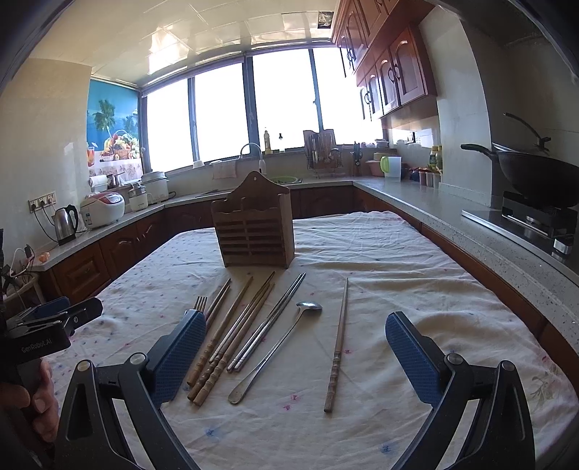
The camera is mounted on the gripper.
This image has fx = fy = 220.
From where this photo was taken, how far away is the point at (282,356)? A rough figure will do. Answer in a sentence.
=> Along the camera's viewing axis, the point at (282,356) is 21 cm out.
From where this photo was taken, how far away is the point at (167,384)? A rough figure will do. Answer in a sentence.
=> Along the camera's viewing axis, the point at (167,384) is 6 cm out.
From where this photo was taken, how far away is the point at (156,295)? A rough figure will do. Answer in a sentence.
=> Along the camera's viewing axis, the point at (156,295) is 33 cm out.
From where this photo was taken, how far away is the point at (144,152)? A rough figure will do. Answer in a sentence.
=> Along the camera's viewing axis, the point at (144,152) is 185 cm out.
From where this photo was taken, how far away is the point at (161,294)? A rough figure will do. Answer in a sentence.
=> Along the camera's viewing axis, the point at (161,294) is 34 cm out.
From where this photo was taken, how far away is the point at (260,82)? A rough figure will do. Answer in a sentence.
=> Along the camera's viewing axis, the point at (260,82) is 159 cm out.
